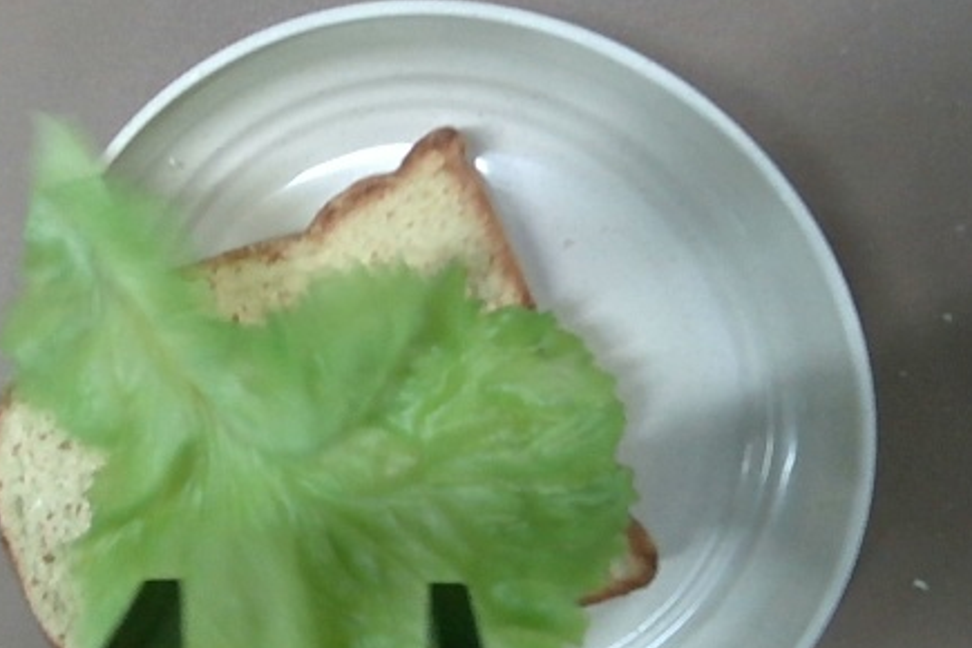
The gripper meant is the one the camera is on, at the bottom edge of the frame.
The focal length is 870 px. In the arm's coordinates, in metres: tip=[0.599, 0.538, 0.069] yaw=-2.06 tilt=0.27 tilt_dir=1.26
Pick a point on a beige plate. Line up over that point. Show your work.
Beige plate: at (765, 291)
Spot straight below the gripper: (351, 562)
Gap right in the image ~ 0.086 m
Gap up in the image ~ 0.059 m
Image right, in the arm's axes = (cos(yaw), sin(yaw)) = (cos(-2.06), sin(-2.06)) = (-0.470, -0.883)
Image up, in the arm's axes = (-sin(yaw), cos(yaw)) = (0.883, -0.470)
Move = gap right * image right + gap up * image up = 0.086 * (-0.470, -0.883) + 0.059 * (0.883, -0.470) = (0.012, -0.104) m
New position = tip + move = (0.599, 0.538) + (0.012, -0.104) = (0.611, 0.434) m
Distance to move = sqrt(0.012**2 + (-0.104)**2) = 0.105 m
Lined up to begin with (within 0.02 m)? 0.105 >= 0.02, so no
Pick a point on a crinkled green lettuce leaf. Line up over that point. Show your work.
Crinkled green lettuce leaf: at (318, 445)
Spot straight below the gripper: (351, 562)
Gap right in the image ~ -0.007 m
Gap up in the image ~ 0.027 m
Image right, in the arm's axes = (cos(yaw), sin(yaw)) = (cos(-2.06), sin(-2.06)) = (-0.470, -0.883)
Image up, in the arm's axes = (-sin(yaw), cos(yaw)) = (0.883, -0.470)
Move = gap right * image right + gap up * image up = -0.007 * (-0.470, -0.883) + 0.027 * (0.883, -0.470) = (0.027, -0.007) m
New position = tip + move = (0.599, 0.538) + (0.027, -0.007) = (0.626, 0.531) m
Distance to move = sqrt(0.027**2 + (-0.007)**2) = 0.028 m
Lined up to begin with (within 0.02 m)? 0.028 >= 0.02, so no
